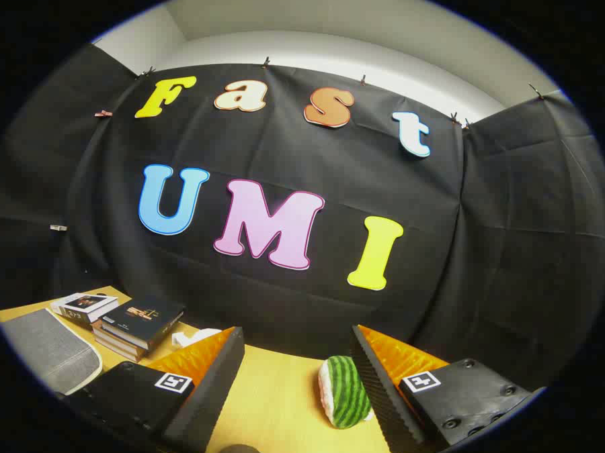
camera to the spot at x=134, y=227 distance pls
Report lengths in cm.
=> About 74.4 cm.
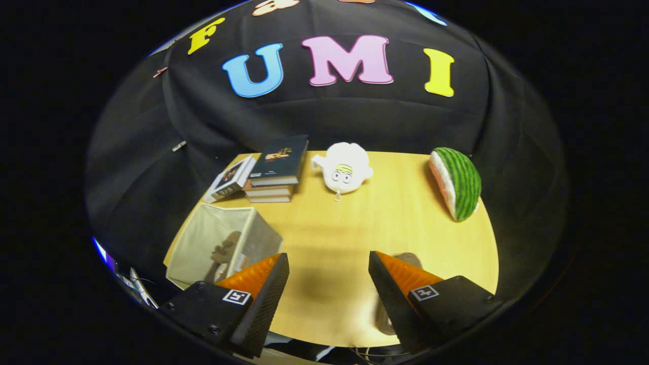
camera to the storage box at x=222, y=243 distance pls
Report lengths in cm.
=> About 37.9 cm.
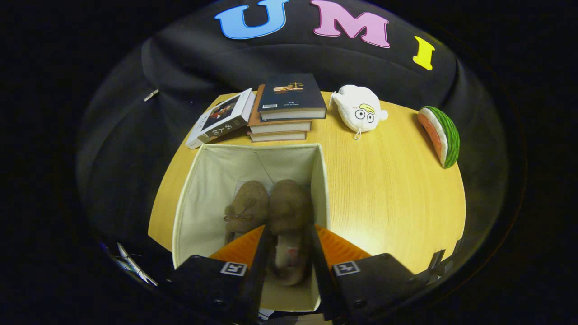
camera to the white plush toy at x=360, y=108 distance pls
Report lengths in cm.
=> About 36.1 cm.
